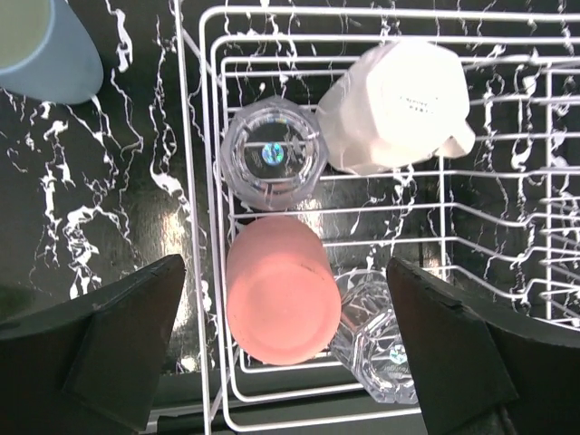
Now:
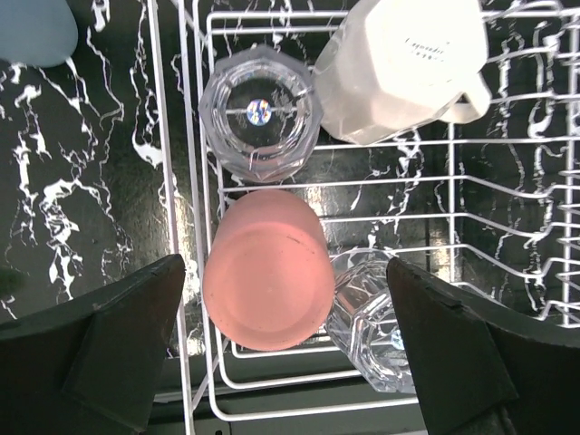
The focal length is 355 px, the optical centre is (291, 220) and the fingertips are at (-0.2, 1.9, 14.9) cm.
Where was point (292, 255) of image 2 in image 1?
[304, 281]
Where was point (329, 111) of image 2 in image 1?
[331, 145]
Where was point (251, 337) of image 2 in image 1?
[269, 352]
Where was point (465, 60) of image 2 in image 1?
[451, 113]
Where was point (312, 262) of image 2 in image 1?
[321, 287]
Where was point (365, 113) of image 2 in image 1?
[365, 153]
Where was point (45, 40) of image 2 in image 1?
[74, 81]
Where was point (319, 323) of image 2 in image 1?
[326, 339]
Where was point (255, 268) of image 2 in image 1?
[271, 292]
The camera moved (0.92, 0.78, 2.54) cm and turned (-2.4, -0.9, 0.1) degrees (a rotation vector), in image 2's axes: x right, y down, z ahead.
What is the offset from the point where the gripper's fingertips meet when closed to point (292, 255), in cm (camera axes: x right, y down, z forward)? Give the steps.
Match in image 1: (304, 281)
Lens distortion: small
Corrected for the turn = (304, 281) rotated by (2.4, 0.9, -0.1) degrees = (310, 266)
Shift in x = 310 - 292 = 18 px
Pixels from centre = 310 - 291 = 19 px
Depth = (focal length × move right - pixels from centre × move ahead) / shift = (355 × 0.92 - 19 × 2.54) / 18 = (326.6 - 48.26) / 18 = 278.34 / 18 = 15.5 cm
Right of the camera = (x - centre x) × depth / focal length = (292 - 291) × 15.5 / 355 = 0.0 cm
Down from the camera = (y - centre y) × depth / focal length = (255 - 220) × 15.5 / 355 = 1.5 cm
Offset = (right, down, depth) - fingertips = (0.0, 1.5, 15.5) - (-0.2, 1.9, 14.9) = (0.2, -0.4, 0.6) cm
Between the fingers? maybe
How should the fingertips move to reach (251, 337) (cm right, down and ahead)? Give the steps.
Match in image 1: (269, 352)
Lens distortion: small
Corrected for the turn = (269, 352) rotated by (2.4, 0.9, -0.1) degrees = (275, 335)
Shift in x = 275 - 251 = 24 px
Pixels from centre = 275 - 291 = -16 px
Depth = (focal length × move right - pixels from centre × move ahead) / shift = (355 × 0.92 - (-16) × 2.54) / 24 = (326.6 - (-40.64)) / 24 = 367.24 / 24 = 15.3 cm
Right of the camera = (x - centre x) × depth / focal length = (251 - 291) × 15.3 / 355 = -1.7 cm
Down from the camera = (y - centre y) × depth / focal length = (337 - 220) × 15.3 / 355 = 5.0 cm
Offset = (right, down, depth) - fingertips = (-1.7, 5.0, 15.3) - (-0.2, 1.9, 14.9) = (-1.5, 3.1, 0.4) cm
Between the fingers? no
